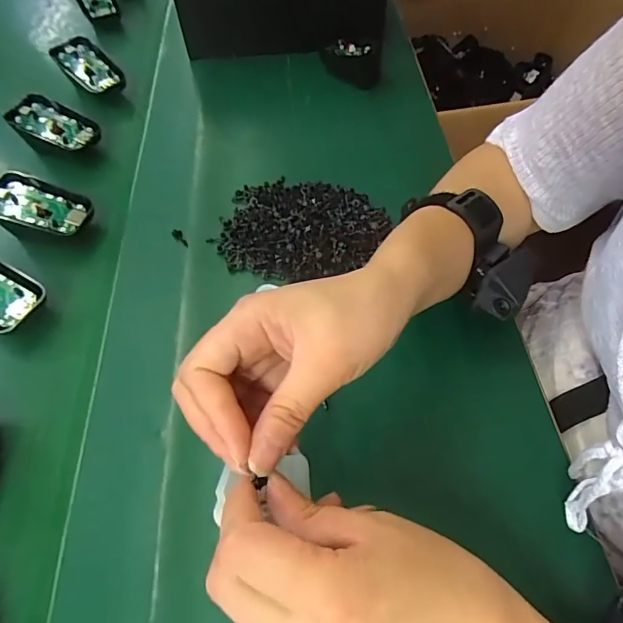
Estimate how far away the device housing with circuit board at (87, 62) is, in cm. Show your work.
Endpoints: (63, 42), (112, 93)
Actual span ~ 7.3 cm
Apparent span = sqrt((112 - 63)**2 + (93 - 42)**2) = 71 px
Focal length ~ 460 px
Distance from the camera = focal length * actual span / apparent span = 460 * 7.3 / 71 = 47.3 cm
